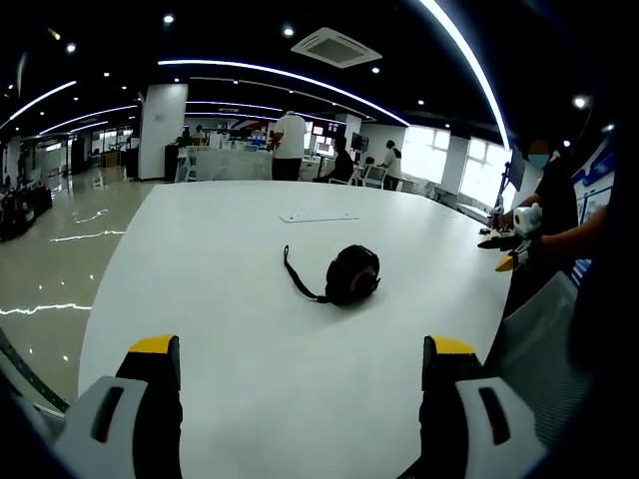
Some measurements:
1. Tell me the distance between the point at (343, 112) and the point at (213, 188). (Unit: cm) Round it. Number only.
690
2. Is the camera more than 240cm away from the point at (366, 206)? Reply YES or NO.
NO
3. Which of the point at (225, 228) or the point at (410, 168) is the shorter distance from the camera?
point at (225, 228)
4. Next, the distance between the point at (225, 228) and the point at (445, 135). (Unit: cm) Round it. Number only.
663
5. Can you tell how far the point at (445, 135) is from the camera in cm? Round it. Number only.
457
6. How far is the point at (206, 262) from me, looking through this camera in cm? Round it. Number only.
35
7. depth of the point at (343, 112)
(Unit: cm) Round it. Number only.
609
